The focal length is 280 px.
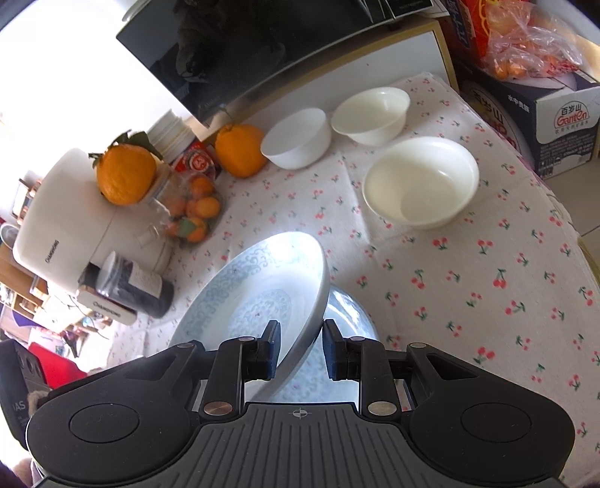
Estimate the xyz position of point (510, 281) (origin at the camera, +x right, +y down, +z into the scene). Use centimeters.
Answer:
(17.6, 1.8, 18.7)

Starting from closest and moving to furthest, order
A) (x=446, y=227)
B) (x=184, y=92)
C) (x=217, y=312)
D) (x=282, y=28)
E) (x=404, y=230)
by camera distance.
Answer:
(x=217, y=312)
(x=446, y=227)
(x=404, y=230)
(x=282, y=28)
(x=184, y=92)

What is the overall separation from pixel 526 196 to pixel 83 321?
5.818ft

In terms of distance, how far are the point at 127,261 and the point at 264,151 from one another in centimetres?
27.0

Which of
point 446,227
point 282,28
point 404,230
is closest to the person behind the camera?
point 446,227

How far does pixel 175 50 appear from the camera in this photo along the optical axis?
1.023 ft

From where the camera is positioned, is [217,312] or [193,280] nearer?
[217,312]

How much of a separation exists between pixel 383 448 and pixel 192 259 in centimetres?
44.5

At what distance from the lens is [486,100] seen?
49.5cm

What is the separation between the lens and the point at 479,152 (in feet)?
0.840

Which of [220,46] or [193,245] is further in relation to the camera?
[193,245]

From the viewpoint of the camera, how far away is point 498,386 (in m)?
0.056

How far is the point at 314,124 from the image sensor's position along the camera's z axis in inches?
15.83

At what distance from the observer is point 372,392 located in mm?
63

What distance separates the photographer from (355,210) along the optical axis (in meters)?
0.316

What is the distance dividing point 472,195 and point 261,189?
31.5cm

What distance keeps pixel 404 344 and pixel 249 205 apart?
1.015 feet

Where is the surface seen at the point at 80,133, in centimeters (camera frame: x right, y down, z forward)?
(-51.5, -29.5, 45.3)

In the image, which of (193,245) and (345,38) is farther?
(193,245)

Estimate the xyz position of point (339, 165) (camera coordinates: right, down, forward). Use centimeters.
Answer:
(5.3, -12.8, 36.6)

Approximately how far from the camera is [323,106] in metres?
0.464

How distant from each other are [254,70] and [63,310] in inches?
54.91

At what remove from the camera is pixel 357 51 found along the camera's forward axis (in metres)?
0.379
